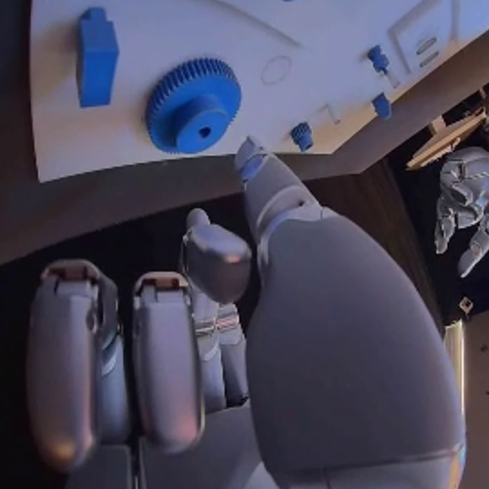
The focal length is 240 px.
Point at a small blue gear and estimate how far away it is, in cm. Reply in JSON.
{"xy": [192, 107], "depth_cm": 12.2}
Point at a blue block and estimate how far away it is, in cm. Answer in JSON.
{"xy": [98, 49], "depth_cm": 5.8}
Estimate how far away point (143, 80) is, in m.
0.106
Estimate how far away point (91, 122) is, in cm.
10.7
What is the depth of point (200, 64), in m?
0.114
